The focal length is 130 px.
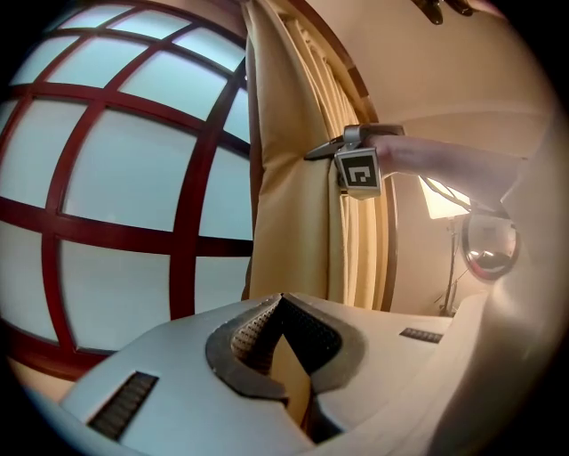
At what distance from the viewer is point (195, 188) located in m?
0.246

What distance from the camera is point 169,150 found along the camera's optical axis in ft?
0.662

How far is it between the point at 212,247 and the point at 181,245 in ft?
0.208

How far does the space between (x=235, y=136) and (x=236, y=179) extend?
12.3cm

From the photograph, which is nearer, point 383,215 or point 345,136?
point 345,136

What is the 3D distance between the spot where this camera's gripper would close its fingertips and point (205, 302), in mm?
254

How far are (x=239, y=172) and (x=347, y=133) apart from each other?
26.1 centimetres

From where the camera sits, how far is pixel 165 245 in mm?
203

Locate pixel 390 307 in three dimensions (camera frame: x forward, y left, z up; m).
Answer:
(0.650, -0.690, -0.519)

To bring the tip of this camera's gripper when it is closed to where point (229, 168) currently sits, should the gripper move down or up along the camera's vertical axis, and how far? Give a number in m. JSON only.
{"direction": "up", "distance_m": 0.197}

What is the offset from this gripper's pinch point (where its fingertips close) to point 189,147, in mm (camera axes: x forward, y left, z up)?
(122, 211, 226)

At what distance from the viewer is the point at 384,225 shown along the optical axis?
2.453ft

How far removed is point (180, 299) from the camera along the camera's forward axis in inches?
8.32

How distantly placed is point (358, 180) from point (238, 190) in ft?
0.879

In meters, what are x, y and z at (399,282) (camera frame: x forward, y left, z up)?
(0.666, -0.745, -0.357)

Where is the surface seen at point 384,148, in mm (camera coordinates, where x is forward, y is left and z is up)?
(150, -146, 114)

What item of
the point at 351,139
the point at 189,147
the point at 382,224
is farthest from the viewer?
the point at 382,224

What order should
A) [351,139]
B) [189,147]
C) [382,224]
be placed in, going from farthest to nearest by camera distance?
[382,224]
[189,147]
[351,139]

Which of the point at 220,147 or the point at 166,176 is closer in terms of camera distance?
the point at 166,176

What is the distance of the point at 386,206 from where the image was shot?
2.467 feet

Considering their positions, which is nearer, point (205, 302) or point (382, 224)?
point (205, 302)

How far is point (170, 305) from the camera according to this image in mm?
194

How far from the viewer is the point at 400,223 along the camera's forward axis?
71.4 centimetres

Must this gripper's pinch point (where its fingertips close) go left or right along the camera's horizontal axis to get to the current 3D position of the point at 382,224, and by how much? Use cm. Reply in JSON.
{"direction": "right", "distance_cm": 63.4}

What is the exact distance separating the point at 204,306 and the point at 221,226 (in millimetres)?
185

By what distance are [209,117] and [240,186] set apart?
20.0cm

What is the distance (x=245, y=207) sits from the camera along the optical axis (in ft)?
1.104
